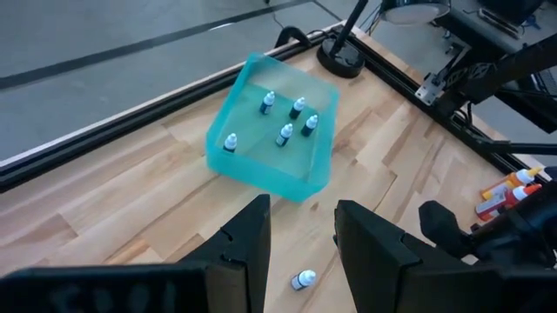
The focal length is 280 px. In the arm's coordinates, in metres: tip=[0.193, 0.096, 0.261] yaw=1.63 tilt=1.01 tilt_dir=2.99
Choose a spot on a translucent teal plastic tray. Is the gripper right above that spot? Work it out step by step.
Translucent teal plastic tray: pixel (273, 175)
Going straight down, the gripper lands at: (217, 308)
Offset right in the image ≈ 0.050 m
Offset up in the image ≈ 0.159 m
Image right, in the arm's axes = (cos(yaw), sin(yaw)) = (cos(1.63), sin(1.63)) = (-0.059, 0.998)
Image up, in the arm's axes = (-sin(yaw), cos(yaw)) = (-0.998, -0.059)
Move = offset right × image right + offset up × image up = 0.050 × (-0.059, 0.998) + 0.159 × (-0.998, -0.059) = (-0.162, 0.041) m
Target = tip + move = (0.193, 0.096) + (-0.162, 0.041) = (0.031, 0.137) m
Distance to move = √((-0.162)² + 0.041²) = 0.167 m
Lined up (within 0.02 m)? 0.167 ≥ 0.02, so no
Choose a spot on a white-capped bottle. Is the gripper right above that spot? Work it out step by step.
White-capped bottle: pixel (285, 135)
Going straight down, the gripper lands at: (217, 308)
Offset right in the image ≈ 0.072 m
Offset up in the image ≈ 0.248 m
Image right, in the arm's axes = (cos(yaw), sin(yaw)) = (cos(1.63), sin(1.63)) = (-0.059, 0.998)
Image up, in the arm's axes = (-sin(yaw), cos(yaw)) = (-0.998, -0.059)
Move = offset right × image right + offset up × image up = 0.072 × (-0.059, 0.998) + 0.248 × (-0.998, -0.059) = (-0.252, 0.057) m
Target = tip + move = (0.193, 0.096) + (-0.252, 0.057) = (-0.059, 0.153) m
Distance to move = √((-0.252)² + 0.057²) = 0.258 m
Lined up (within 0.02 m)? 0.258 ≥ 0.02, so no
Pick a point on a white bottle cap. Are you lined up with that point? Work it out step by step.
White bottle cap: pixel (231, 142)
Going straight down, the gripper lands at: (217, 308)
Offset right in the image ≈ -0.011 m, ignoring height (the point only appears right of the landing spot because of the viewpoint)
Offset up in the image ≈ 0.213 m
Image right, in the arm's axes = (cos(yaw), sin(yaw)) = (cos(1.63), sin(1.63)) = (-0.059, 0.998)
Image up, in the arm's axes = (-sin(yaw), cos(yaw)) = (-0.998, -0.059)
Move = offset right × image right + offset up × image up = -0.011 × (-0.059, 0.998) + 0.213 × (-0.998, -0.059) = (-0.212, -0.024) m
Target = tip + move = (0.193, 0.096) + (-0.212, -0.024) = (-0.019, 0.072) m
Distance to move = √((-0.212)² + (-0.024)²) = 0.213 m
Lined up (within 0.02 m)? 0.213 ≥ 0.02, so no
